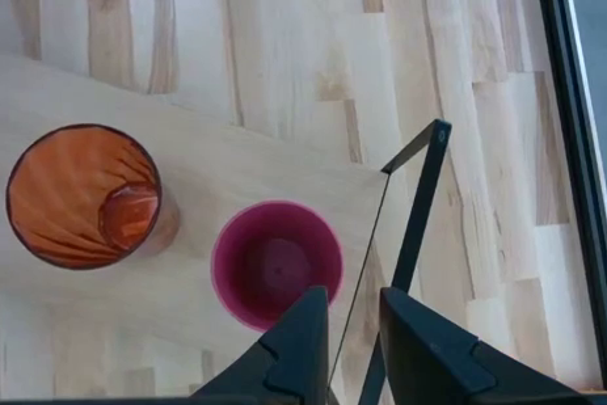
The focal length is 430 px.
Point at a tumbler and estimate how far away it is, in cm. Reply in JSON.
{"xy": [83, 194], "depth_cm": 31.5}
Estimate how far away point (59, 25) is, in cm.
42.2
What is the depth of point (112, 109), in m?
0.379
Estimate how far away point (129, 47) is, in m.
0.427
